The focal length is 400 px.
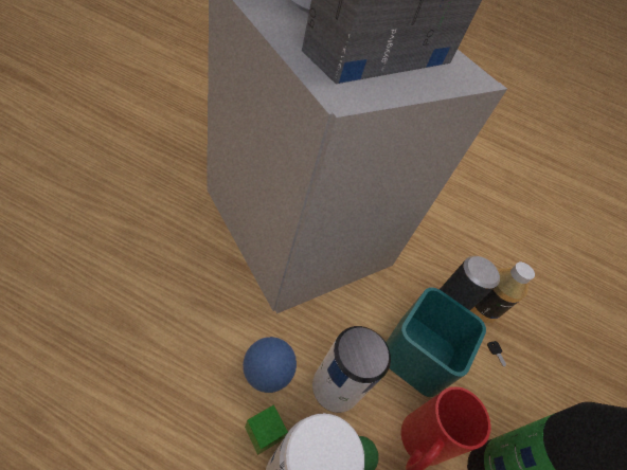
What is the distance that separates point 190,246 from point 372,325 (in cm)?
30.6

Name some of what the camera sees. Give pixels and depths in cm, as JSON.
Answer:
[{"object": "jar", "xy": [317, 457], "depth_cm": 34.3}, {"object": "bottle", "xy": [505, 292], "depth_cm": 58.9}, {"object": "block", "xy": [266, 429], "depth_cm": 45.0}, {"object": "can", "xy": [351, 368], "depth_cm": 42.3}]

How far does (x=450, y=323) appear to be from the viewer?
581 mm

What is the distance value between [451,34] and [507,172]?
63.3cm

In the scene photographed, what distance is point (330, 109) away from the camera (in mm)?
327

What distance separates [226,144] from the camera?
55.2cm

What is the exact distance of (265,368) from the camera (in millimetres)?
465

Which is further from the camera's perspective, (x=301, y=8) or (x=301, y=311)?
(x=301, y=311)

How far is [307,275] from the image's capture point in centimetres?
53.2

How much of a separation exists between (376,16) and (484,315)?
19.54 inches

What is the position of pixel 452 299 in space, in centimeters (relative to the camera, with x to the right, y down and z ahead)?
(19.7, 9.1, 55.8)

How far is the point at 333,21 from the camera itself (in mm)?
330

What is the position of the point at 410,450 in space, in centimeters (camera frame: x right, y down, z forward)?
(12.1, 26.8, 49.1)

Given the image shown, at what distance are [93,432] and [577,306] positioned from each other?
780 millimetres

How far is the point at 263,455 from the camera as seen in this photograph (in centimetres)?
46.3

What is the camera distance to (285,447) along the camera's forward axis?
358 millimetres

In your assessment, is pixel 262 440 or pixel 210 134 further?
pixel 210 134

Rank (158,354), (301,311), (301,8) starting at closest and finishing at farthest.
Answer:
1. (301,8)
2. (158,354)
3. (301,311)
